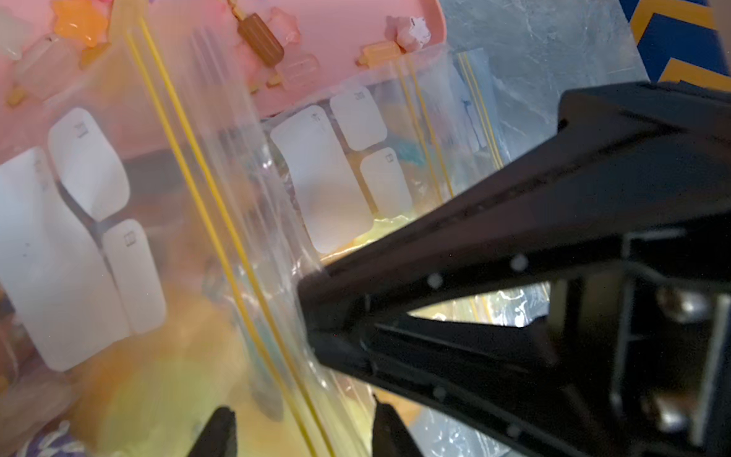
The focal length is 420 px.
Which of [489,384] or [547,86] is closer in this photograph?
[489,384]

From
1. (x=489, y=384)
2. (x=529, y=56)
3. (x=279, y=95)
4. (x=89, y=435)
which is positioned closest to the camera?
(x=489, y=384)

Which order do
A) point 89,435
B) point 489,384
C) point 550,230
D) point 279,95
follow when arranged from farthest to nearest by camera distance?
point 279,95
point 89,435
point 489,384
point 550,230

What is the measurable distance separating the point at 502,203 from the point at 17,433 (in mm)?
151

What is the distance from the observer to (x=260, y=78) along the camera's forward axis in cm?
21.2

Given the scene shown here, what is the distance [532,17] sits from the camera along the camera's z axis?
1.253ft

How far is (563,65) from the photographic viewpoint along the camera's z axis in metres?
0.40

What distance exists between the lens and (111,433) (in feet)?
0.44

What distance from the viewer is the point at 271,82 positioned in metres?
0.22

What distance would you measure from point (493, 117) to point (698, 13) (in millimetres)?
368

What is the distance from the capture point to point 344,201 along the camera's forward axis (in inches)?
7.23

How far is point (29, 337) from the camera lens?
0.12 meters

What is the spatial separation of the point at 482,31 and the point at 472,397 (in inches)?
12.11

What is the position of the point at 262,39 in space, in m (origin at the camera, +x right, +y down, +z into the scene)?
(-0.057, -0.097, 0.214)

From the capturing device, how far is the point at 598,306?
0.09 m

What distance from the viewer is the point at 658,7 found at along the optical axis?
0.53 meters

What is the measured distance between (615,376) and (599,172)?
0.04 meters

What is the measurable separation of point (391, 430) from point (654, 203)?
0.200ft

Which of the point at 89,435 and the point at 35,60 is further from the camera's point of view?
the point at 35,60

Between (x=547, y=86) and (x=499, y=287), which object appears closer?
(x=499, y=287)

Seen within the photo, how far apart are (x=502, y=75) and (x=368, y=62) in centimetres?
13.8

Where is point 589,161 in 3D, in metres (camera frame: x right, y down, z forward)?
(0.045, -0.013, 0.091)

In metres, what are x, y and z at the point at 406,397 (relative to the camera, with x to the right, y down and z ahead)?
(0.008, 0.036, 0.102)
